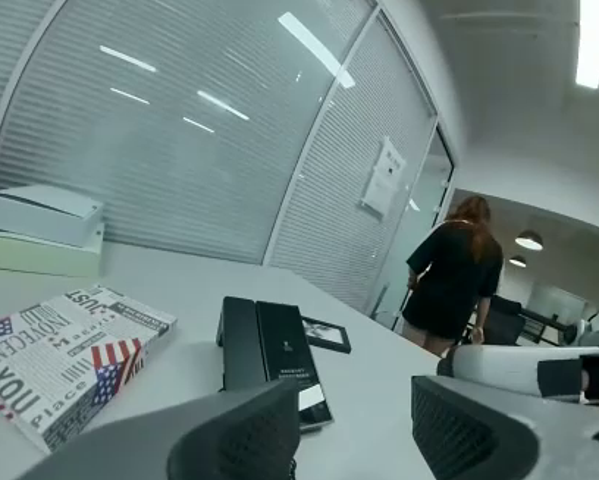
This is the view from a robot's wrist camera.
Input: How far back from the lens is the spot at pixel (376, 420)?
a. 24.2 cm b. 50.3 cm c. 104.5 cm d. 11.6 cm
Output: a
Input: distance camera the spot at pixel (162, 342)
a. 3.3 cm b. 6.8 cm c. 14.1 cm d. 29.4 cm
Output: d
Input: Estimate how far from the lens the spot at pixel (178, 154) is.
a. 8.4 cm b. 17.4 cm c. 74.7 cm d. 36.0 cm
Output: c
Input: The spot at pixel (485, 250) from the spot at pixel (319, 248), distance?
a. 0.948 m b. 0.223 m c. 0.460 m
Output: a
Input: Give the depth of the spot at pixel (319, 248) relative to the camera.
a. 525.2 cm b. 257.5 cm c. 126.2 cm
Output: c
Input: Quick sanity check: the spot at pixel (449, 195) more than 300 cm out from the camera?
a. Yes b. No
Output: b
